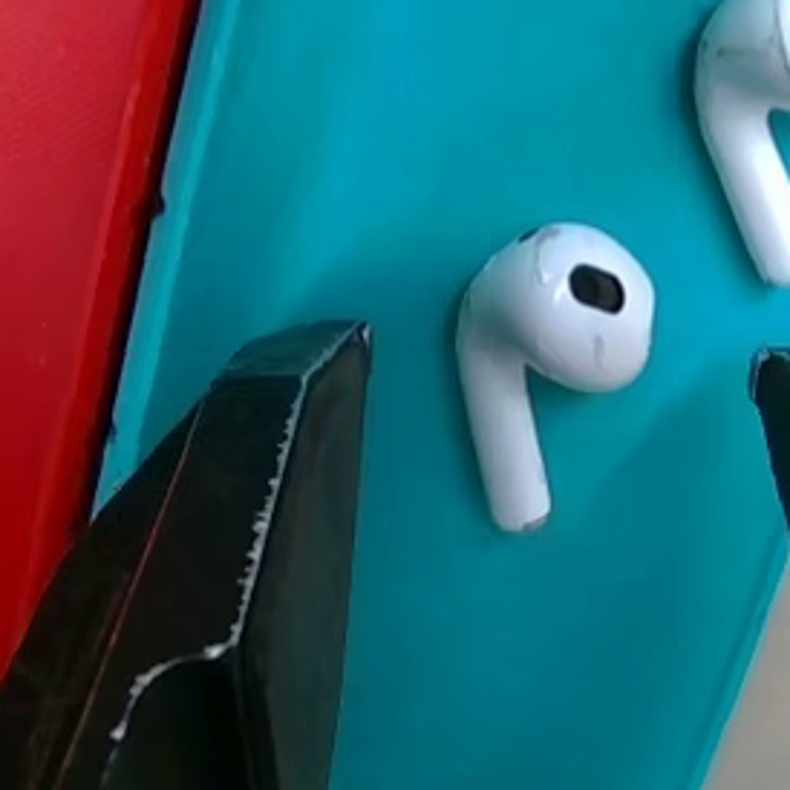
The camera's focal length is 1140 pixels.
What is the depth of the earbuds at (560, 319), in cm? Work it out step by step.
Physical size: about 2.3 cm
Edge pixels: (477, 448), (612, 240)
Size in pixels = sqrt((612 - 477)^2 + (448 - 240)^2) = 248 px
Distance = focal length * physical size / size in pixels = 1140 * 2.3 / 248 = 10.6 cm
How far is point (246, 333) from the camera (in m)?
0.101
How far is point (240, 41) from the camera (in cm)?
9.5
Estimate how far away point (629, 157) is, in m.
0.106
